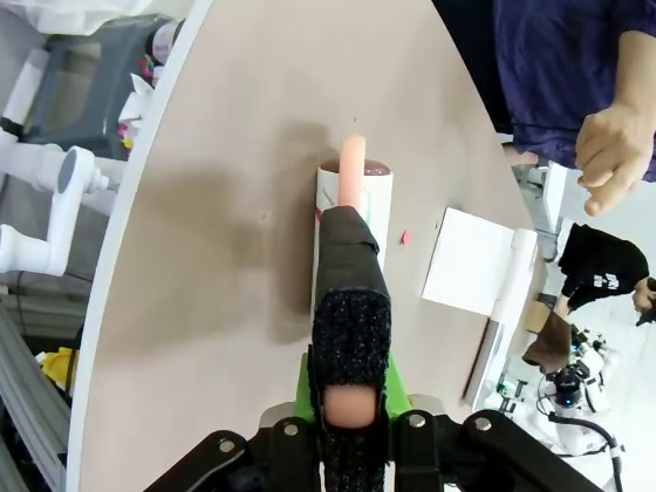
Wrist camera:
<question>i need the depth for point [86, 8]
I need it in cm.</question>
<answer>Estimated at 54.6 cm.</answer>
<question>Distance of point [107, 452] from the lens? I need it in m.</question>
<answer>I'd say 0.167 m.</answer>
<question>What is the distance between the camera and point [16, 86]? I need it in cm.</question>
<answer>It's 62.0 cm away.</answer>
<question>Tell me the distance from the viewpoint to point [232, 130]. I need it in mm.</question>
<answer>193 mm, roughly.</answer>
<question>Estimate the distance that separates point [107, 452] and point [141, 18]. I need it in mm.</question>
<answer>roughly 608 mm</answer>
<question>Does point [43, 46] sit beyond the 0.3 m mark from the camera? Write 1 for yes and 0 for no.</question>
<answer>1</answer>
